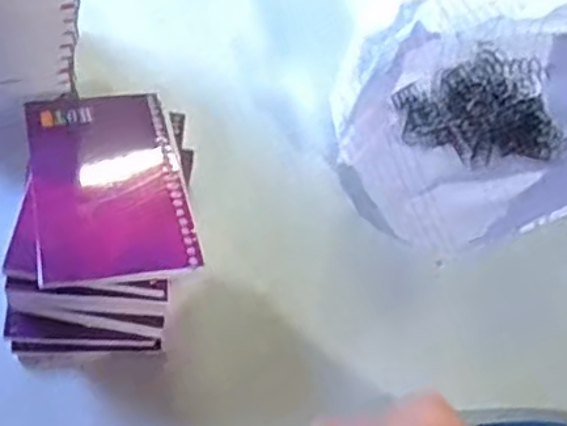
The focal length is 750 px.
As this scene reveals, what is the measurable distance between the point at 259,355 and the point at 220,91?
0.714 feet

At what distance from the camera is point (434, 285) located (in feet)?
1.536

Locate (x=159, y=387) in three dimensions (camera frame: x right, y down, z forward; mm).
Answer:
(-65, 89, 393)

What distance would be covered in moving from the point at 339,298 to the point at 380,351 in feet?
0.127

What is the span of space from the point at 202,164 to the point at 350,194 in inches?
3.87

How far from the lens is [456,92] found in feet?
1.832

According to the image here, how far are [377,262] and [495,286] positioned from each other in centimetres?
7.0

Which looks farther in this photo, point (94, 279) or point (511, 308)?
point (511, 308)

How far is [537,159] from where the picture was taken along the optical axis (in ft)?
1.773

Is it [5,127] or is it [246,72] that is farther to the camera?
[246,72]

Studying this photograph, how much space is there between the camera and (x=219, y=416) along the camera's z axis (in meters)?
0.388

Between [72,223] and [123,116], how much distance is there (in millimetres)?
82

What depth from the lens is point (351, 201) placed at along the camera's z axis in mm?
499

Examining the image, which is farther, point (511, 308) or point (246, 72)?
point (246, 72)

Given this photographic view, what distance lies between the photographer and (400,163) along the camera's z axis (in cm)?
52.0

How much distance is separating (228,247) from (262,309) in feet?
0.147

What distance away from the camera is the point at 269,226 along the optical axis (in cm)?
47.6

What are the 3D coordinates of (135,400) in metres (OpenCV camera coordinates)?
(-0.076, 0.095, 0.387)

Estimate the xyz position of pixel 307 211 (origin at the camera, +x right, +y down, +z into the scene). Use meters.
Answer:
(0.014, -0.002, 0.489)

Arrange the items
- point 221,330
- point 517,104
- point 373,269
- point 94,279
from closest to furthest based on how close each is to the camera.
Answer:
point 94,279, point 221,330, point 373,269, point 517,104

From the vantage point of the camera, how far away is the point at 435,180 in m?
0.518

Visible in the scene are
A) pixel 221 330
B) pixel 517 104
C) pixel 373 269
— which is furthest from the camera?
pixel 517 104

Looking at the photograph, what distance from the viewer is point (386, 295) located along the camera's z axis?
17.98 inches
